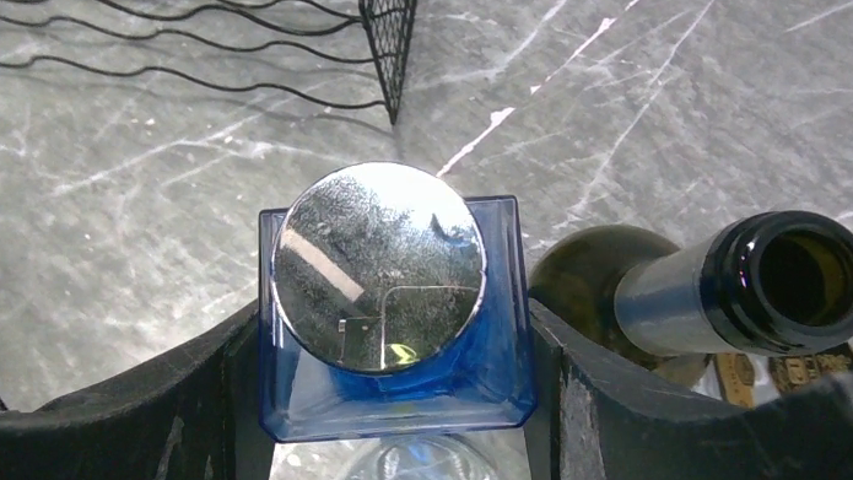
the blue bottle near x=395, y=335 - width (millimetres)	60
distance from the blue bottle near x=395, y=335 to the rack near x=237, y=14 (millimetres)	434
